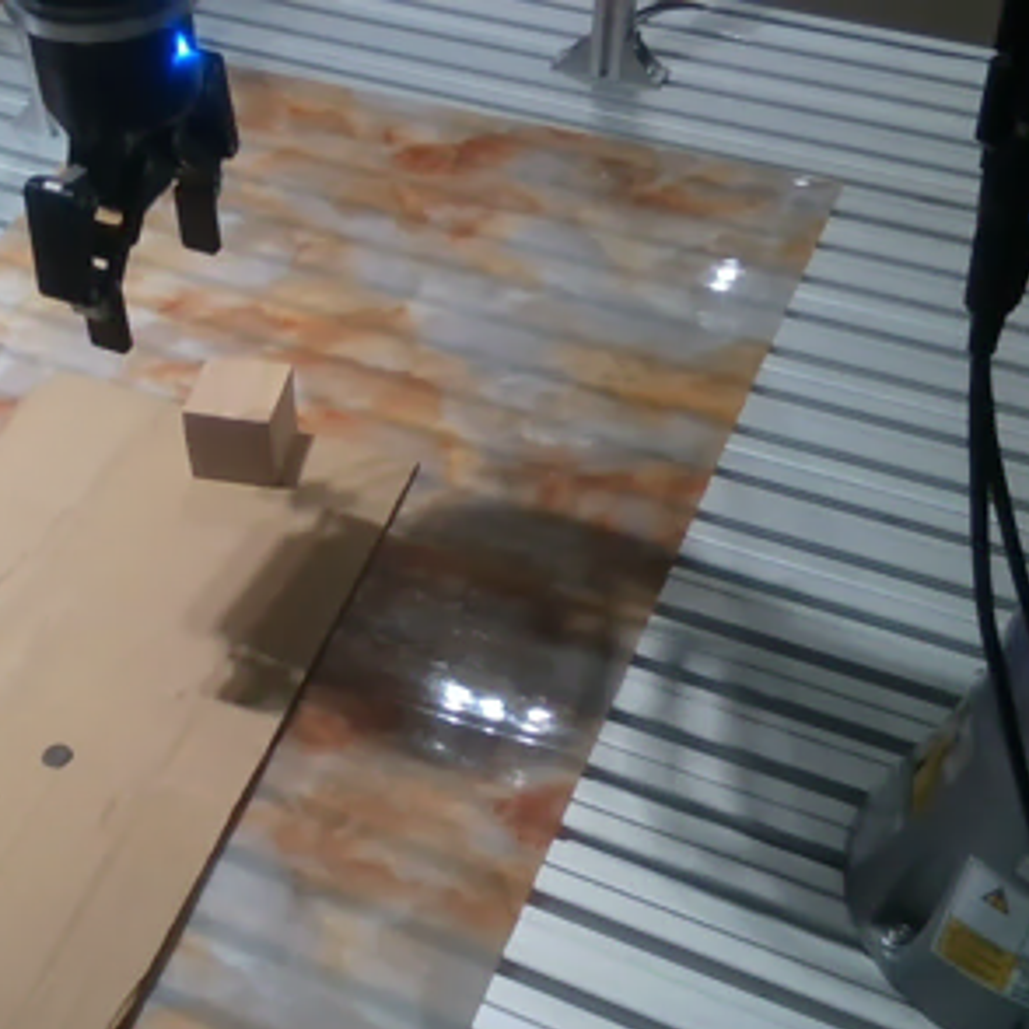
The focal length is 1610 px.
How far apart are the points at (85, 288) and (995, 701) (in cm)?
44.9
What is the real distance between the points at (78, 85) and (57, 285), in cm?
9.3
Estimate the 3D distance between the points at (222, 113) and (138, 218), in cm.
9.0
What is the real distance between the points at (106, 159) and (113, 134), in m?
0.011
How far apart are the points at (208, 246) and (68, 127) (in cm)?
13.8
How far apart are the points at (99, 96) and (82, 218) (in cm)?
5.4
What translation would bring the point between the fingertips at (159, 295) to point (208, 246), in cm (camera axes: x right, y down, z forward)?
2.3, -3.0, 2.1
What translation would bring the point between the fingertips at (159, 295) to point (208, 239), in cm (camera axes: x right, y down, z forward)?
2.4, -3.3, 1.8
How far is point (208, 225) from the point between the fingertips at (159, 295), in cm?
4.7
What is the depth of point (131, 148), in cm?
75.0
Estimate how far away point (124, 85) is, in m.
0.708
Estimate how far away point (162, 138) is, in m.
0.769
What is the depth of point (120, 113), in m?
0.718
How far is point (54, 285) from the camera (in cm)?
75.7
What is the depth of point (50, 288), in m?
0.757
